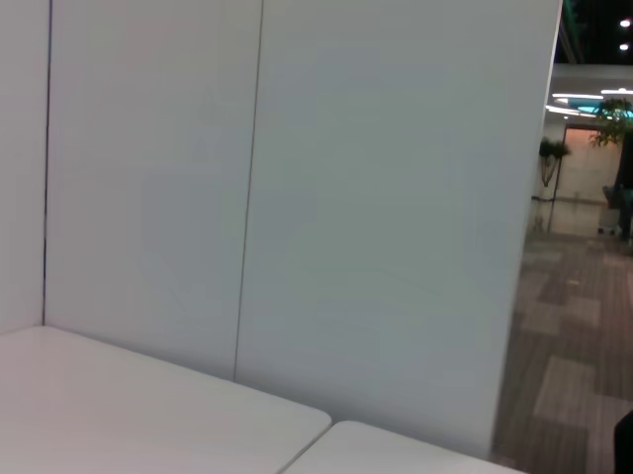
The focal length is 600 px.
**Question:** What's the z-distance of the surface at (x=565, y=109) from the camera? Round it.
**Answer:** ~205 inches

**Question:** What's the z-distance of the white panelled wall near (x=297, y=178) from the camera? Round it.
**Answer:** ~34 inches

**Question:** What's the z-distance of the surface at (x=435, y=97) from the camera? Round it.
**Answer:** ~30 inches

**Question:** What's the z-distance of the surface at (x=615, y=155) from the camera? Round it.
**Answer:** ~201 inches

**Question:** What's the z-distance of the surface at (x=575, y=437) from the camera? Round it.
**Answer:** ~94 inches

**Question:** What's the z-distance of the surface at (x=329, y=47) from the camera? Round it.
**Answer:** ~32 inches

